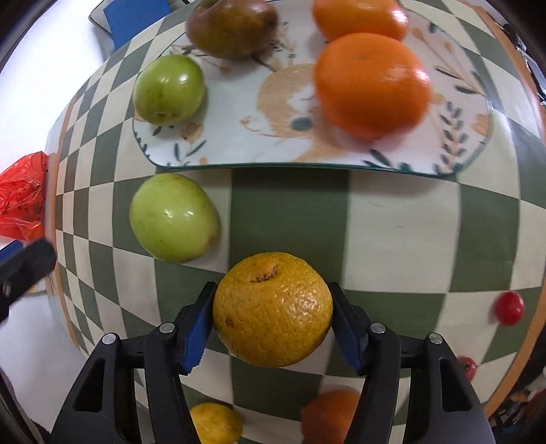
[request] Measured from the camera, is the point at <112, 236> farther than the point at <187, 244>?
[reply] Yes
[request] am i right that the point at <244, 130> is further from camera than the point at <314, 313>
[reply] Yes
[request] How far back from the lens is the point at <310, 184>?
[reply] 4.9 inches
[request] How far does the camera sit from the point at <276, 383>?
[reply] 5.6 inches
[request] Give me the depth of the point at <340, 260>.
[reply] 4.9 inches
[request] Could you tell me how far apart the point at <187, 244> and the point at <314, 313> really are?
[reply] 3.0 inches
